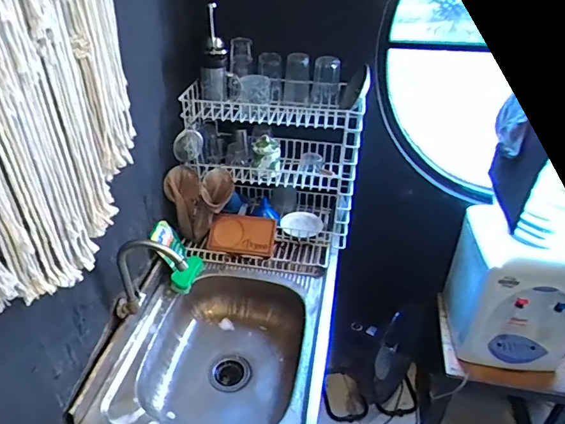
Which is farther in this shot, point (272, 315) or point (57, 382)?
point (272, 315)

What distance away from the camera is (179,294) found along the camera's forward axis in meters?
1.230

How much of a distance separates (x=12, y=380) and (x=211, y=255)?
655mm

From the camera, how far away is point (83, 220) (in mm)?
765

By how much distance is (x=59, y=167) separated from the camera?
2.281ft

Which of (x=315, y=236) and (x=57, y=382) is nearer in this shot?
(x=57, y=382)

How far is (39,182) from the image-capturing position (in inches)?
25.67

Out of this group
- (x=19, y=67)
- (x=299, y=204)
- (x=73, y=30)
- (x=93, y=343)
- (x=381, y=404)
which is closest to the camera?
(x=19, y=67)

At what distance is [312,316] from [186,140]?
0.574 metres

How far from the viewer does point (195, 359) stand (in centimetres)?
119.2

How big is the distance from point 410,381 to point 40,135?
172.2 cm

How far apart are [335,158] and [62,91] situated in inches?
34.97

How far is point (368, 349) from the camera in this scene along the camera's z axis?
1.669 m

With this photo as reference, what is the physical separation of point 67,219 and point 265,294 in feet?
2.217

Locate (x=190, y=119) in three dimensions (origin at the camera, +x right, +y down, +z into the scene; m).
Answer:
(-0.250, -0.252, 1.218)

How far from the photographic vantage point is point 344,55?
131.7 centimetres

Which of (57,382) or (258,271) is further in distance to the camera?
(258,271)

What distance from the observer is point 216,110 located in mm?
1216

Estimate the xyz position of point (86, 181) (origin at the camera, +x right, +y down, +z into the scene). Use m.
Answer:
(-0.338, -0.053, 0.766)

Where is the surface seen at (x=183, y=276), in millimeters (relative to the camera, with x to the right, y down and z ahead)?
(-270, 176, 1223)

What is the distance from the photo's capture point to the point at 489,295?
1.335 m

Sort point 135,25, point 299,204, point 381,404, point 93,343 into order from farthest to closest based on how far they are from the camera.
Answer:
1. point 381,404
2. point 299,204
3. point 135,25
4. point 93,343

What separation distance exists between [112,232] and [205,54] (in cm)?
52.0
